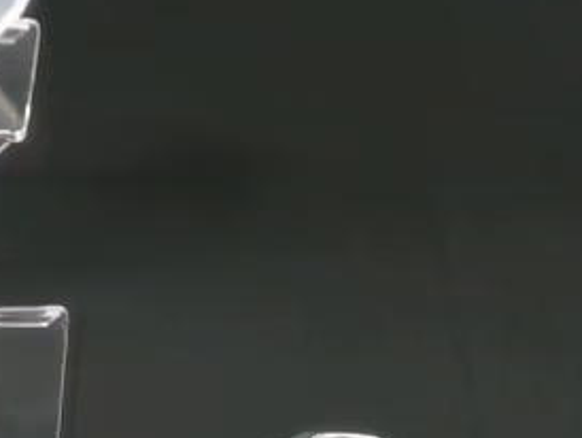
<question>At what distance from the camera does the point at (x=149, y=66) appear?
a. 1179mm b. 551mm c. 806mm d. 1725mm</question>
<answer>c</answer>
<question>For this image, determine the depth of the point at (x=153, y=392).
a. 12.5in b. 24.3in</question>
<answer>b</answer>
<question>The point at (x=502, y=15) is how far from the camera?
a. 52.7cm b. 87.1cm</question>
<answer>b</answer>
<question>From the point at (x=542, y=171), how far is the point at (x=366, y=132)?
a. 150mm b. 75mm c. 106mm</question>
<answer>c</answer>
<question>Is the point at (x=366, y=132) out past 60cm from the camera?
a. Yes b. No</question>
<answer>a</answer>
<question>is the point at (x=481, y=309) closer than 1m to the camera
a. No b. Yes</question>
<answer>b</answer>
